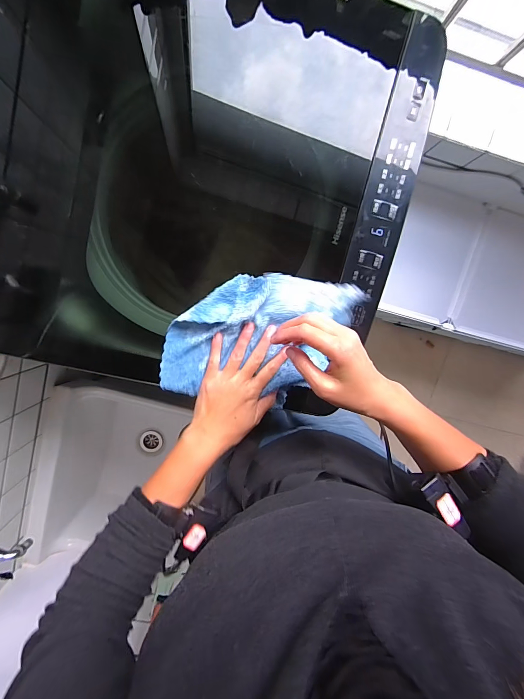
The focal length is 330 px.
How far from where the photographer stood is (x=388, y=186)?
437 mm

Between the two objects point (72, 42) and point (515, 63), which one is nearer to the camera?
point (515, 63)

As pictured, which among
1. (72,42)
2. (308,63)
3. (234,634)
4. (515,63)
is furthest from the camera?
(308,63)

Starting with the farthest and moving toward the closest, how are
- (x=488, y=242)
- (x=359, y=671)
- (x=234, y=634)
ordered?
(x=488, y=242) → (x=234, y=634) → (x=359, y=671)

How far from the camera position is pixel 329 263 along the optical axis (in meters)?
0.448

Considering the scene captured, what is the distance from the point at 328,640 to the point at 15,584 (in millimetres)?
1037

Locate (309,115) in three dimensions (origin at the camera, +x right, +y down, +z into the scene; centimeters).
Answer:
(19.9, -97.3, 135.5)

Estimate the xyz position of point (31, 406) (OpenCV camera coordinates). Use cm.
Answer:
(-53.9, 13.4, 76.1)

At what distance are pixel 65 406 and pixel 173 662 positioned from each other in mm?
795

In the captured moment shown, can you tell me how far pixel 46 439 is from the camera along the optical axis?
2.794ft

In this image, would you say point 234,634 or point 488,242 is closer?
point 234,634

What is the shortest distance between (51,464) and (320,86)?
63.95 inches

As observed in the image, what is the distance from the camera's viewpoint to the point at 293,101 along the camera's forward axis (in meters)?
1.420

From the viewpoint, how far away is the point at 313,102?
1.322m

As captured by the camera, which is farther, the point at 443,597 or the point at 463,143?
the point at 463,143

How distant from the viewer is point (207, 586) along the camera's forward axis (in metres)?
0.234

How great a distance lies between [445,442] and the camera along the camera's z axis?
34.6cm

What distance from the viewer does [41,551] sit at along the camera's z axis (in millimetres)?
898

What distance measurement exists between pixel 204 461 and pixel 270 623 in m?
0.228

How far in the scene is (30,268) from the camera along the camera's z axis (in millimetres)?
717

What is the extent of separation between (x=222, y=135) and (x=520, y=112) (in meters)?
1.181

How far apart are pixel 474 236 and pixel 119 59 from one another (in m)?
0.992

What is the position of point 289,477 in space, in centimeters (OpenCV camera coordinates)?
(3.2, 14.8, 37.7)
